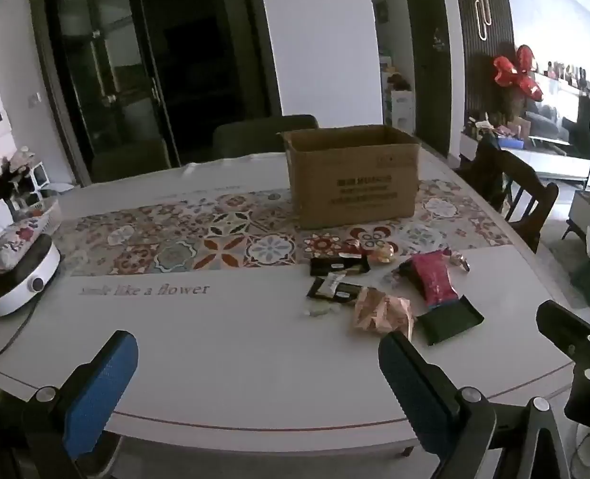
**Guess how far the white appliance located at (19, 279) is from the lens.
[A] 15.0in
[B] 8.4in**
[A] 15.0in

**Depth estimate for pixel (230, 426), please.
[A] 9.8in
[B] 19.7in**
[A] 9.8in

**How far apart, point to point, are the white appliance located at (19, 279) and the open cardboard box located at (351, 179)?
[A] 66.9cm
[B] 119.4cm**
[A] 66.9cm

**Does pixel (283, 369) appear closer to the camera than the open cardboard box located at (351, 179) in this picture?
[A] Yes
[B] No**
[A] Yes

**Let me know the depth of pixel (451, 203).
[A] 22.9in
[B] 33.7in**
[A] 22.9in

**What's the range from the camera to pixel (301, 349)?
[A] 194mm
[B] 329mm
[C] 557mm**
[B] 329mm

